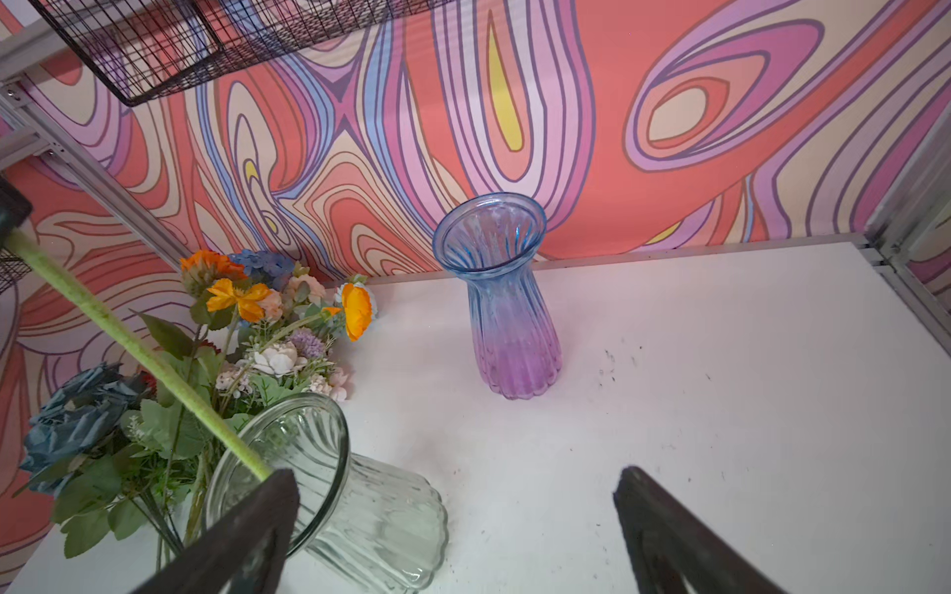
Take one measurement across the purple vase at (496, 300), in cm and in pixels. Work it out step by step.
Real span ≈ 22.4 cm
Opposite edges: (485, 195), (507, 398)
Apparent span = sqrt((507 - 485)^2 + (398 - 195)^2) = 204 px
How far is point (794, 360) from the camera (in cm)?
35.6
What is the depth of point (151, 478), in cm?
40.5
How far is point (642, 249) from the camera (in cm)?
52.5
